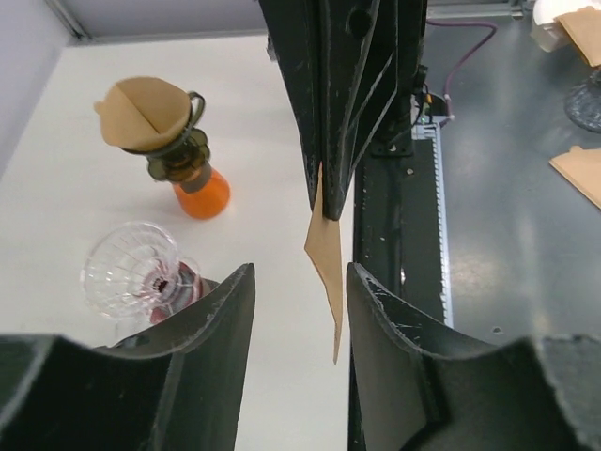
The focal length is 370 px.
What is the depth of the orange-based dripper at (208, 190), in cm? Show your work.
Actual span ≈ 8.5 cm
Opposite edges: (182, 208), (225, 180)
Span in pixels = √((225 - 182)² + (208 - 180)²) = 51 px
Distance = focal length × actual span / span in pixels = 370 × 8.5 / 51 = 61.7 cm
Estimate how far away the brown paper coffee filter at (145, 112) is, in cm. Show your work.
Actual span ≈ 10.7 cm
Opposite edges: (101, 125), (189, 101)
Span in pixels = √((189 - 101)² + (125 - 101)²) = 91 px
Distance = focal length × actual span / span in pixels = 370 × 10.7 / 91 = 43.5 cm
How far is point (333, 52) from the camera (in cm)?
13.3
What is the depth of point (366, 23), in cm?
12.8
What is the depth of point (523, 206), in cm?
56.6
